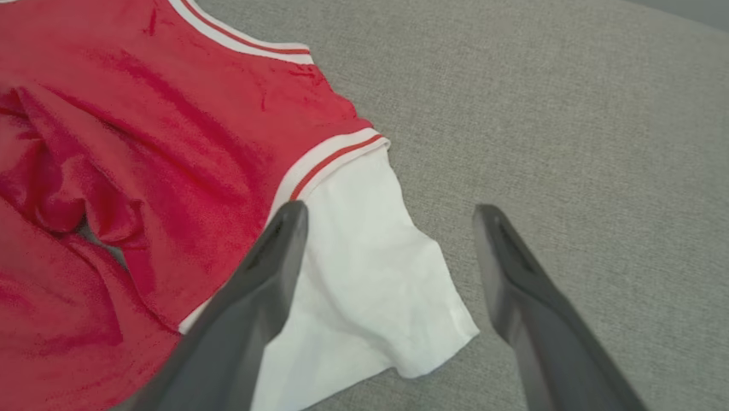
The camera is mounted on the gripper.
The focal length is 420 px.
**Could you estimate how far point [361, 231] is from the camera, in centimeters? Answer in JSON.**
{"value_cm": 21.9}

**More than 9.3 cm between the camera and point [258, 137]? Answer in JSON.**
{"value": true}

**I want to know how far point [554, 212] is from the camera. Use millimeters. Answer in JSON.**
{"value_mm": 242}

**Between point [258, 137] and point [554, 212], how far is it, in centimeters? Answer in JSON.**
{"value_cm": 17.6}

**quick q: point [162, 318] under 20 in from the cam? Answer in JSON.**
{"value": true}

